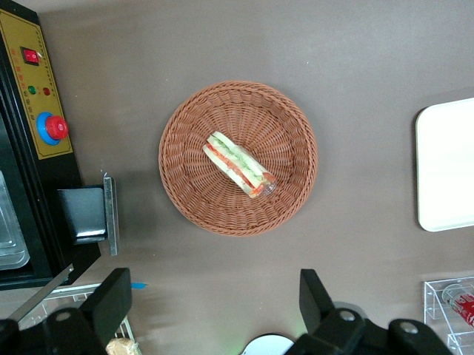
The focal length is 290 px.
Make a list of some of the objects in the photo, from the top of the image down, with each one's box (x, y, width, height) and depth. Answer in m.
- black toaster oven: [0, 0, 107, 290]; 0.469 m
- brown wicker basket: [159, 81, 159, 156]; 0.544 m
- white rectangular tray: [416, 98, 58, 133]; 0.554 m
- wrapped sandwich: [203, 132, 73, 66]; 0.495 m
- clear plastic container: [0, 171, 30, 99]; 0.519 m
- white wire basket: [19, 284, 117, 58]; 0.679 m

